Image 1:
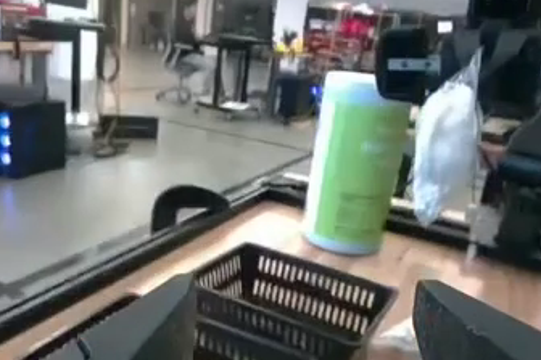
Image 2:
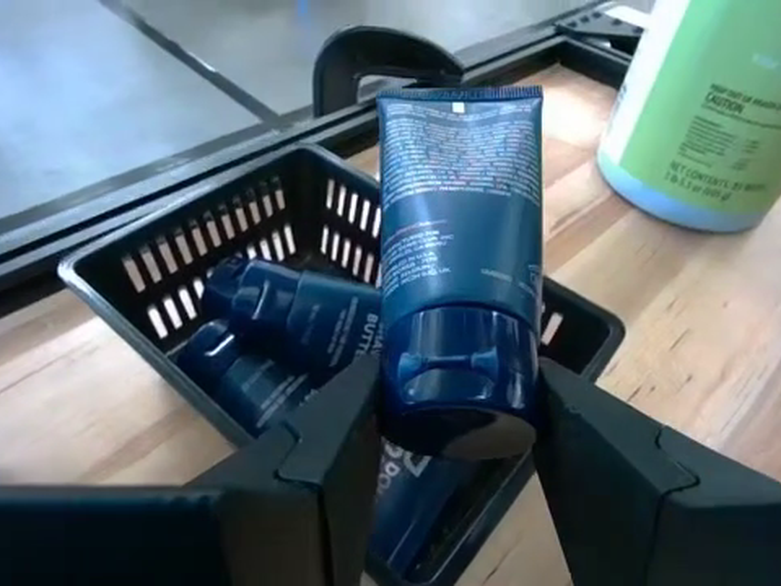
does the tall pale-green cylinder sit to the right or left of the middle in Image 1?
right
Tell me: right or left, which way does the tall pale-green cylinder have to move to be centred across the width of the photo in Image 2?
left
